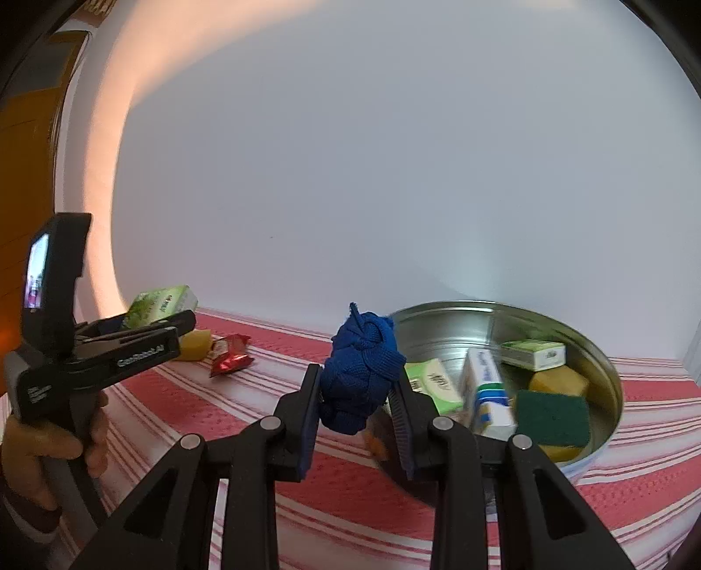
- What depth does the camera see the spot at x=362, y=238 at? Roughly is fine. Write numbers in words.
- Thirty-five centimetres.
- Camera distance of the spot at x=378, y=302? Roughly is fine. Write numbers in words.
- Thirty-eight centimetres.
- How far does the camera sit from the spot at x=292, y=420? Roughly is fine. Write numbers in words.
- Eight centimetres.
